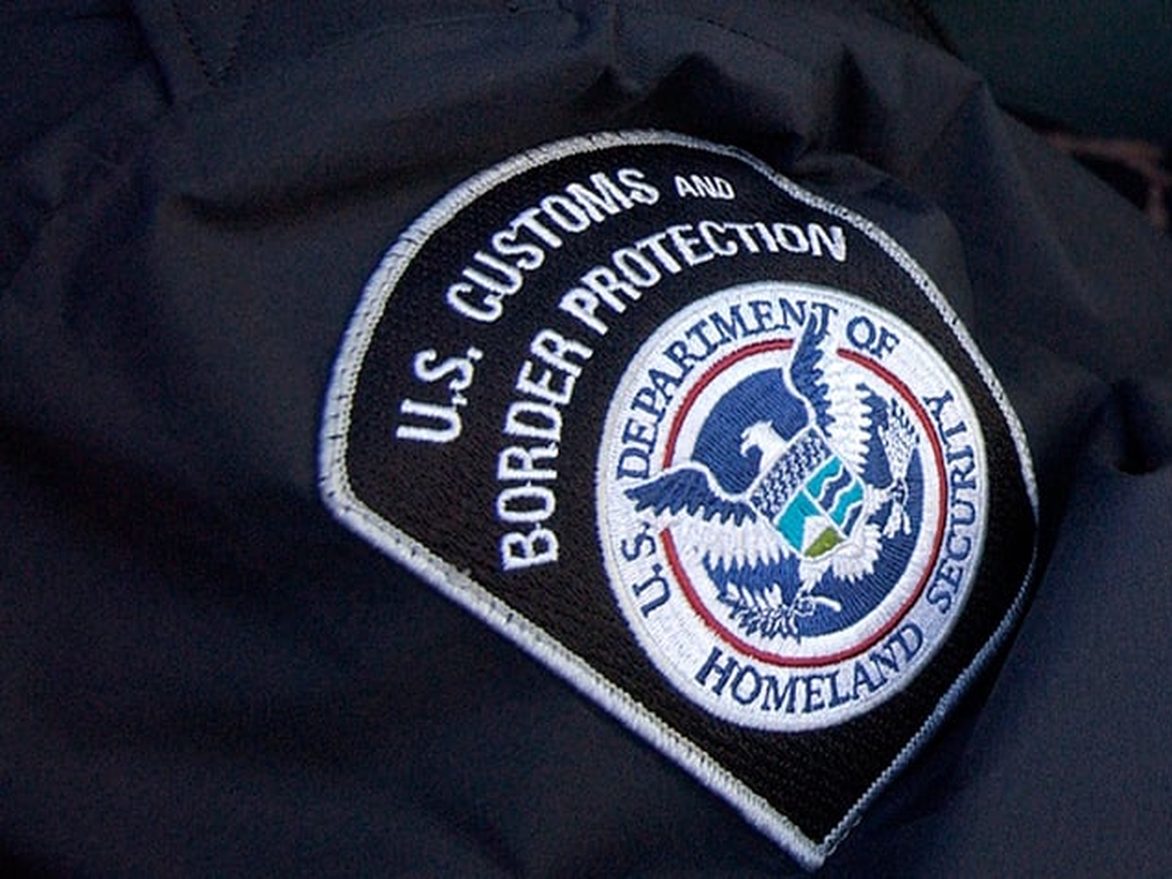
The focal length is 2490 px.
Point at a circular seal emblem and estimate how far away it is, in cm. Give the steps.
Pixel: (789, 503)
Edge pixels: (782, 282), (796, 728)
Size in the image = sqrt((796 - 782)^2 + (728 - 282)^2) = 446 px
Real size ≈ 6.4 cm
Distance = focal length * real size / size in the image = 2490 * 6.4 / 446 = 35.7 cm
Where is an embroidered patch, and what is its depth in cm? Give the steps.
Pixel: (691, 463)
Edge pixels: (415, 225), (962, 684)
Size in the image = sqrt((962 - 415)^2 + (684 - 225)^2) = 714 px
Real size ≈ 10.2 cm
Distance = focal length * real size / size in the image = 2490 * 10.2 / 714 = 35.6 cm
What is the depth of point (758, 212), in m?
0.37
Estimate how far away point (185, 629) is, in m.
0.35
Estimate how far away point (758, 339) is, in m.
0.36
